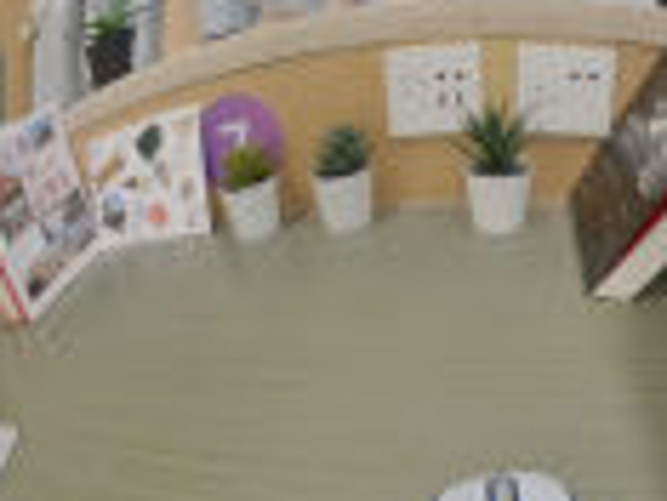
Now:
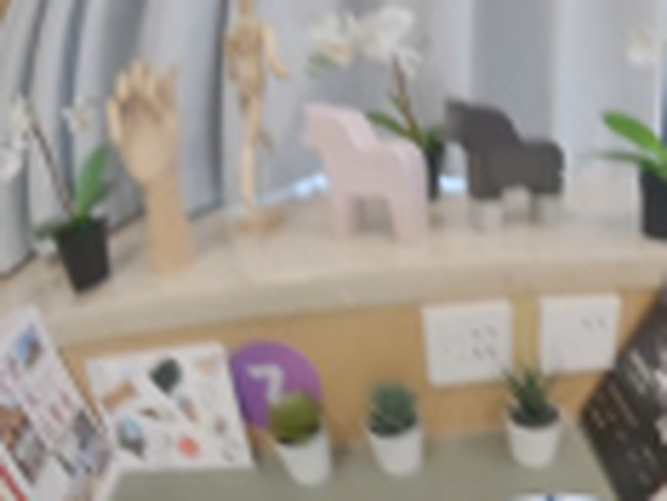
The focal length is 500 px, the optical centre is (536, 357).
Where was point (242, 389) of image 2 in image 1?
[209, 147]
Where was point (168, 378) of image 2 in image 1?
[150, 145]
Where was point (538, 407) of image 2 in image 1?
[504, 157]
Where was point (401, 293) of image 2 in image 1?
[365, 35]
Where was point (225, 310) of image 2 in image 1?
[204, 69]
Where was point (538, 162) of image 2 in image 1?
out of view
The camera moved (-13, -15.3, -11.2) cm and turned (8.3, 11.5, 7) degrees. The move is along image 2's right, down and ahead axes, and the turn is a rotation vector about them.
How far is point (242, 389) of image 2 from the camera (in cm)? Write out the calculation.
Match in image 1: (209, 147)
Lens distortion: too large to triangulate
Depth by eye ≈ 47.1 cm
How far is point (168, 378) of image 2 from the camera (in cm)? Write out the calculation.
Match in image 1: (150, 145)
Lens distortion: too large to triangulate
Depth by eye ≈ 43.4 cm
